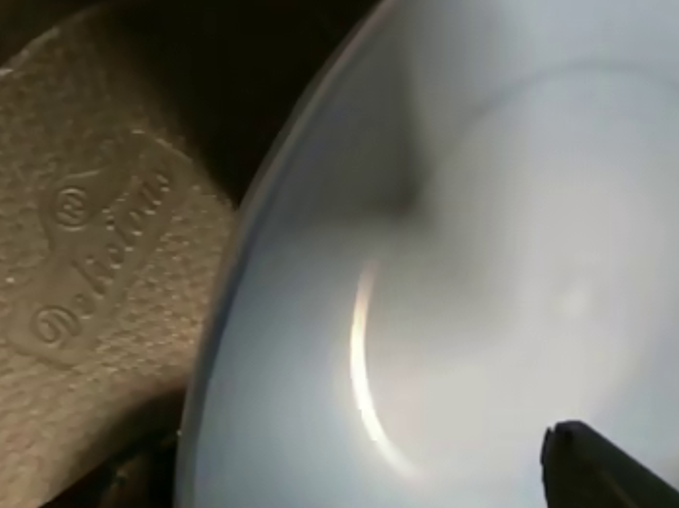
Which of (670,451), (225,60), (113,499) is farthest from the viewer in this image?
(225,60)

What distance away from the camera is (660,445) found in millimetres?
165

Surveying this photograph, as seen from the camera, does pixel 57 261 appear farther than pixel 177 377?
No

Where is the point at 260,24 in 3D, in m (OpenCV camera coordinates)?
(-0.029, -0.084, 0.229)

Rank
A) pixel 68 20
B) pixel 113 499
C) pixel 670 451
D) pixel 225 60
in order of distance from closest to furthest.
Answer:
pixel 113 499
pixel 670 451
pixel 68 20
pixel 225 60

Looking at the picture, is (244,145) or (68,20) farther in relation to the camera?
(244,145)

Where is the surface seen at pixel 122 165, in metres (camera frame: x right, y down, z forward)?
(-0.075, -0.031, 0.221)

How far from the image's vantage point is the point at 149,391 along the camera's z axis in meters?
0.236

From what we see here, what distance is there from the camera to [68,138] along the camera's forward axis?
0.698 ft

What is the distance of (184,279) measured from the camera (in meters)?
0.235

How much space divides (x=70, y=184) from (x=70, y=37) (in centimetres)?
4.8

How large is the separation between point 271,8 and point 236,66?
2.5 centimetres

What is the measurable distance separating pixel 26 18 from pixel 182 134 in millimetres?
60

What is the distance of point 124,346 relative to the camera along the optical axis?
0.231 meters

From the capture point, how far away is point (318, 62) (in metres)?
0.239

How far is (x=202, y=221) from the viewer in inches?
9.18

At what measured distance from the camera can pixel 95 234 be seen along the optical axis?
0.221m

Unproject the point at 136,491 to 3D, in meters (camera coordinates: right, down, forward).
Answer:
(-0.025, 0.029, 0.079)

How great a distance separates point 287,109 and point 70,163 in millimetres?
78

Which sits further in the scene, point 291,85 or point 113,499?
point 291,85

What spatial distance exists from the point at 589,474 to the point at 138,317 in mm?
184

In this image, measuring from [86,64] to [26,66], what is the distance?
0.059 ft

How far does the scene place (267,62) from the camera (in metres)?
0.232
